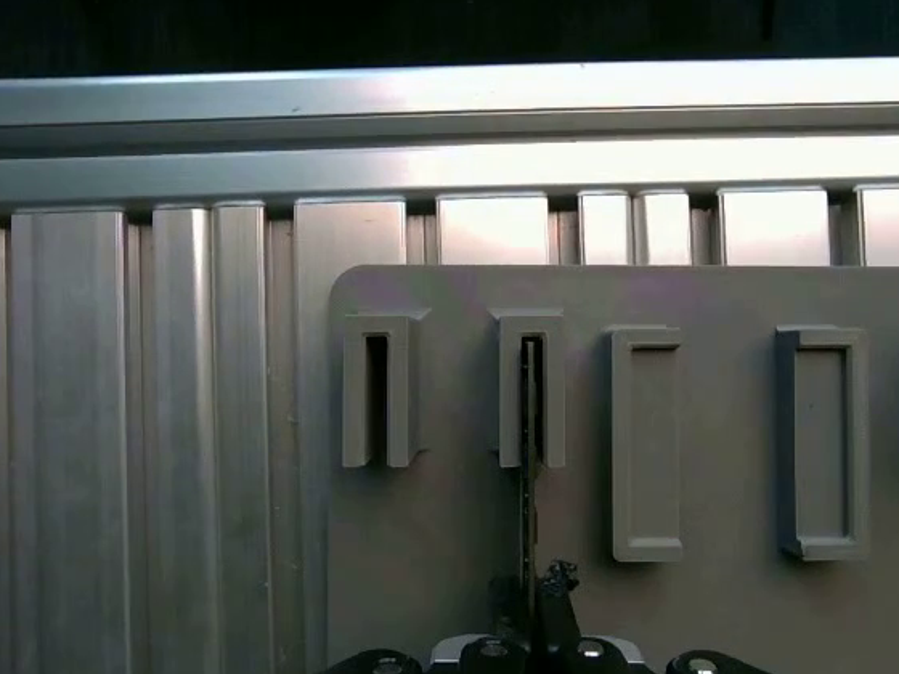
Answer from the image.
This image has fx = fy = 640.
Input: How long is the grey holder block @ (819, 360), measured along its longest visible side (mm)?
Output: about 58 mm
Input: How far is the grey holder block @ (819, 360) from me, looking through this camera (mm)?
Output: about 162 mm
